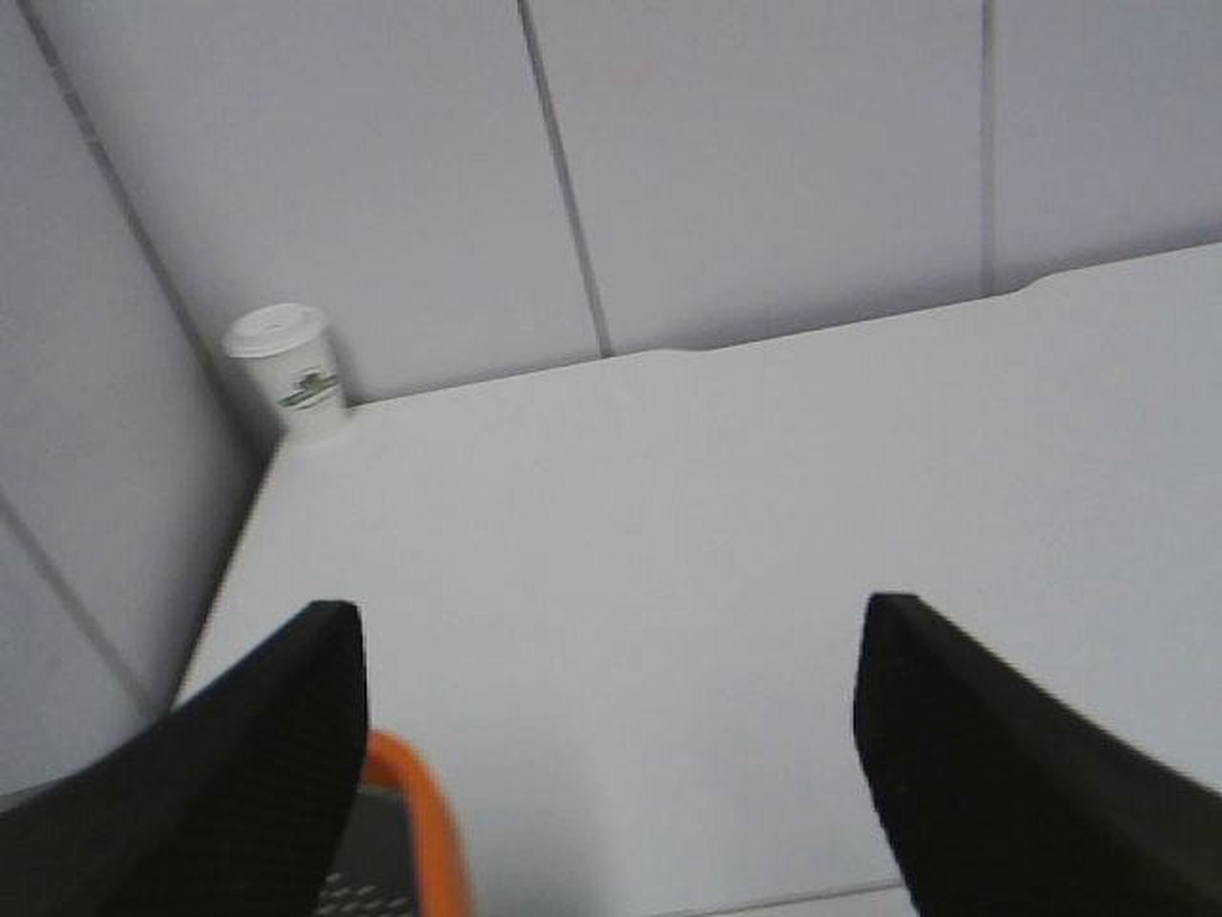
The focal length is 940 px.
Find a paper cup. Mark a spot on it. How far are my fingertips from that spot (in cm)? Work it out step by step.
Where the fingertips would meet: at (606, 665), depth ≈ 12.1 cm
Paper cup: at (293, 373), depth ≈ 91.2 cm
Ahead = object depth - fingertip depth = 91.2 - 12.1 = 79.1 cm
Right of the fingertips ≈ -30.3 cm
Down from the fingertips ≈ -7.4 cm
Distance = √(ahead² + right² + down²) = √(79.1² + (-30.3)² + (-7.4)²) = 85.0 cm
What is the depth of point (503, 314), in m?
0.959
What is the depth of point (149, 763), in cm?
8.0
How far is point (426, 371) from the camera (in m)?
0.988
